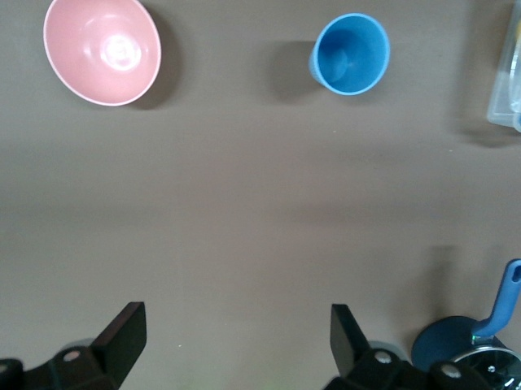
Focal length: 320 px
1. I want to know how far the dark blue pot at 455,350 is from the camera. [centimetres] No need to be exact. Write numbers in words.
Fifty-two centimetres
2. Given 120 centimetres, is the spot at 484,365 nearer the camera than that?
Yes
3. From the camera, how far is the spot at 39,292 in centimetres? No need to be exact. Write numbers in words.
Fifty-four centimetres
